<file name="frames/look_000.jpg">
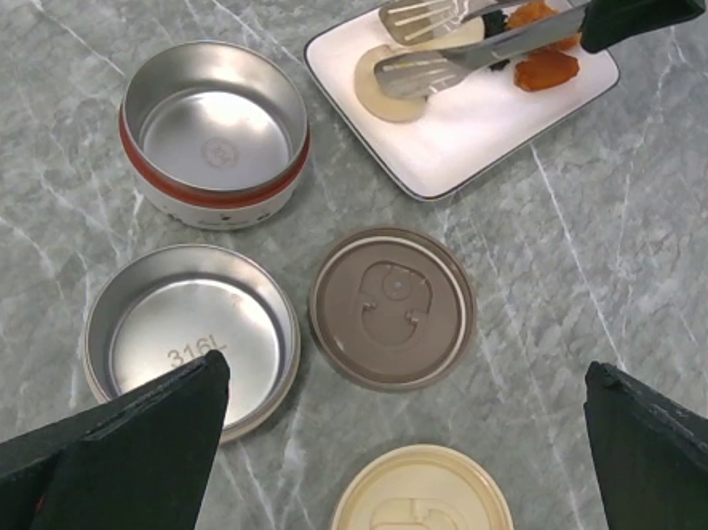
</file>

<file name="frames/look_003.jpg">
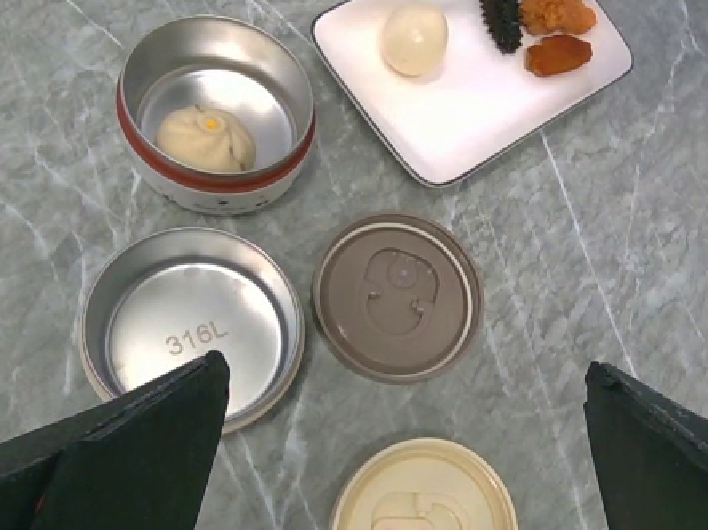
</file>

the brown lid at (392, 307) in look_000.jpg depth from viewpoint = 17 inches.
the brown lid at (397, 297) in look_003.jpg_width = 5 inches.
